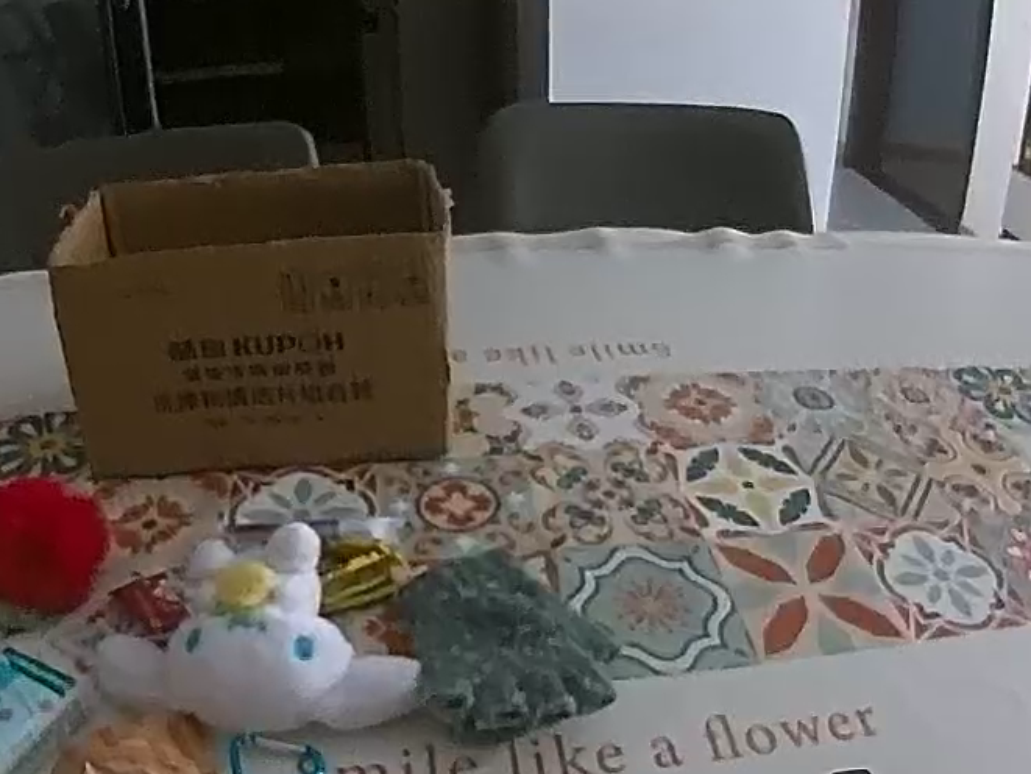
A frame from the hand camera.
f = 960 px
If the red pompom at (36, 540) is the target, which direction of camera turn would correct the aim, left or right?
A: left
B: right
A
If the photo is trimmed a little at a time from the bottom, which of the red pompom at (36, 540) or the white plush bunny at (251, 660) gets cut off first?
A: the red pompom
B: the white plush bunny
B
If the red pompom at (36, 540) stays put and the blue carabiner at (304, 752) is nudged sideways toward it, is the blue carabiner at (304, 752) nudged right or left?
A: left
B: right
A
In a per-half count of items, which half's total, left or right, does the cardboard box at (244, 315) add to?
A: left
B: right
A
